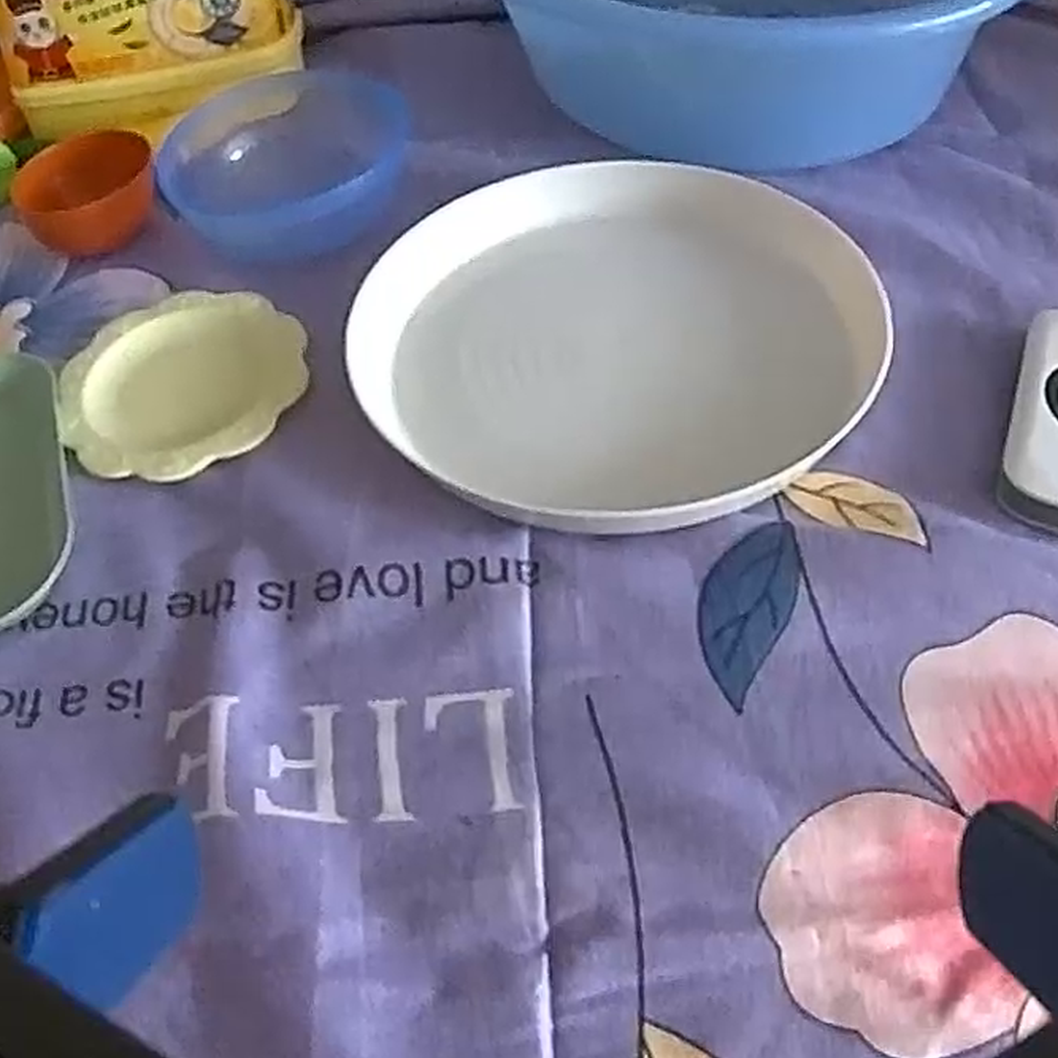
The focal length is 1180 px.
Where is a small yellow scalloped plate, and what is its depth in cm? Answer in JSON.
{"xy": [183, 384], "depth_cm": 41.4}
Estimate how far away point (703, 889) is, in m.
0.28
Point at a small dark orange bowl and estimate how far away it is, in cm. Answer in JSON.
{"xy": [80, 189], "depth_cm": 47.7}
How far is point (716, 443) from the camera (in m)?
0.38
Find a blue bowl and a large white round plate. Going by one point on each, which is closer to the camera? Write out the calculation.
Blue bowl: pixel (283, 162), depth ≈ 48.2 cm
Large white round plate: pixel (619, 345), depth ≈ 41.4 cm
Compare the depths: 41.4 < 48.2
Closer: large white round plate
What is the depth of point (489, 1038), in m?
0.26
